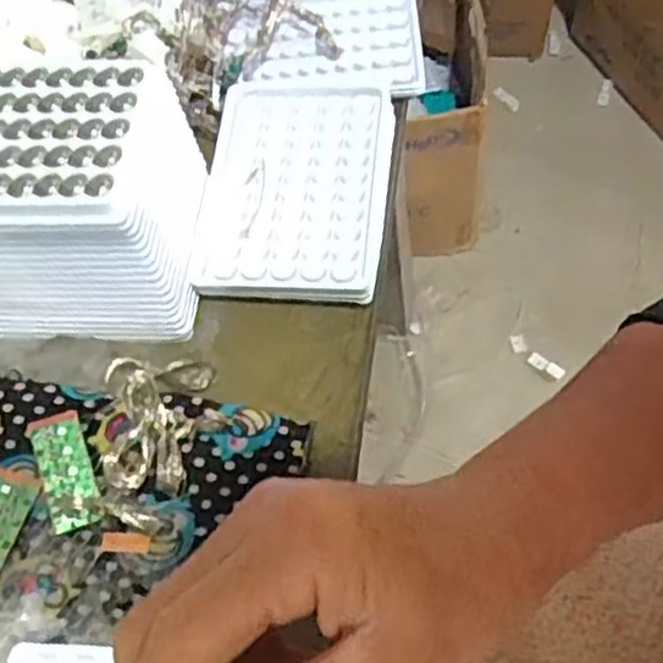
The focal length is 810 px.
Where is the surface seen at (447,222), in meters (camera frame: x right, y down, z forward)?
(0.173, -0.162, 1.179)

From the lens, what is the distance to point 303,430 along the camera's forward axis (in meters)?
0.39

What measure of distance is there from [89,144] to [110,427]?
0.443 feet

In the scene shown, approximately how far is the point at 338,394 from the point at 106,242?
0.429ft

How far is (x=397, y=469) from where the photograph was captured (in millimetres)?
1092

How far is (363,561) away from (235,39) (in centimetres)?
40.3

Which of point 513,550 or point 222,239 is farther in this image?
point 222,239

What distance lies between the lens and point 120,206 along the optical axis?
0.35 m

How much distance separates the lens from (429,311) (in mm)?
1202

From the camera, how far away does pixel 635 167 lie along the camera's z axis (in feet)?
4.21

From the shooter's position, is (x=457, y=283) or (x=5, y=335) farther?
(x=457, y=283)

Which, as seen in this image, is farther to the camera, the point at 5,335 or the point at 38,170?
the point at 5,335

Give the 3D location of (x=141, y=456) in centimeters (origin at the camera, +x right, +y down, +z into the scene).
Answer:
(-8.9, 5.8, 39.1)

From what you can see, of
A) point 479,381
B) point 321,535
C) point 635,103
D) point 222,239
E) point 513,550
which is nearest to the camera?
point 321,535

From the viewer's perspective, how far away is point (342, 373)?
0.41 metres

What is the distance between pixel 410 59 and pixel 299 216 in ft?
0.45

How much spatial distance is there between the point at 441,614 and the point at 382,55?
0.37 meters

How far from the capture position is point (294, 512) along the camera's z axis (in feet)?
0.69

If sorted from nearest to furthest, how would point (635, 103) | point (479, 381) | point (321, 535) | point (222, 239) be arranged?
point (321, 535) → point (222, 239) → point (479, 381) → point (635, 103)

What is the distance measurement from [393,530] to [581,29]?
1.43 m

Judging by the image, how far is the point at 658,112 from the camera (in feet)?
4.15

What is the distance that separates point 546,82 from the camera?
4.591 ft

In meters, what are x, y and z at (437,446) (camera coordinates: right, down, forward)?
(0.147, 0.156, 1.103)
